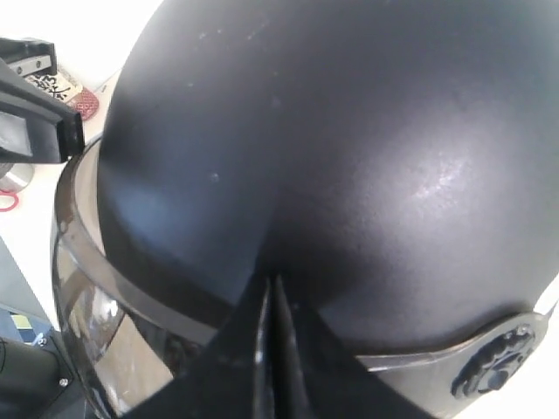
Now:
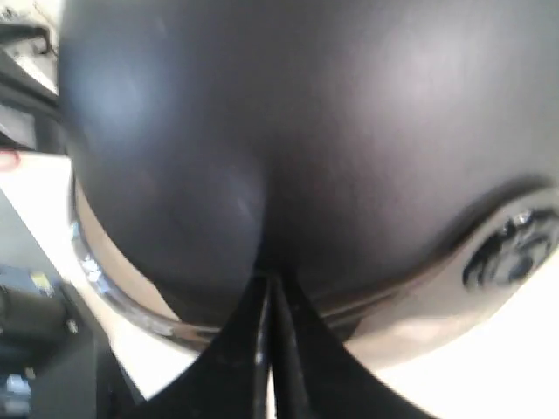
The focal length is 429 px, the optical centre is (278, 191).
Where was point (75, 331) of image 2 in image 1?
[65, 385]
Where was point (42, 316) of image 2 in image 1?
[35, 370]
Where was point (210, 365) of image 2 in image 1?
on the gripper
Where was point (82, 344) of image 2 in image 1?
[71, 402]
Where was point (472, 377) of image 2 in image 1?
out of view
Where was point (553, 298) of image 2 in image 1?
[533, 376]
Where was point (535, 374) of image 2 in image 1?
out of view
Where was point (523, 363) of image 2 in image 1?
out of view
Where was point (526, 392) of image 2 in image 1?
out of view
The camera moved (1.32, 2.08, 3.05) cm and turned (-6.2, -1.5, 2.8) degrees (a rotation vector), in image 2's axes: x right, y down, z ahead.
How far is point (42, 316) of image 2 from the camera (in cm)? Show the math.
Same point in image 1: (35, 370)
Lens distortion: small
With the camera's turn undone = (35, 370) rotated by (6.2, 1.5, -2.8) degrees = (66, 326)
Disparity in x = 66 - 42 = 24 px
Pixels from centre = 66 - 278 = -212 px
Depth = (focal length * move right - pixels from centre * move ahead) / disparity = (429 * 1.32 - (-212) * 3.05) / 24 = (566.28 - (-646.6)) / 24 = 1212.88 / 24 = 50.5 cm
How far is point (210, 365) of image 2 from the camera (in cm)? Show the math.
Same point in image 1: it moves with the camera, so can't triangulate
Estimated depth ~ 7.4 cm
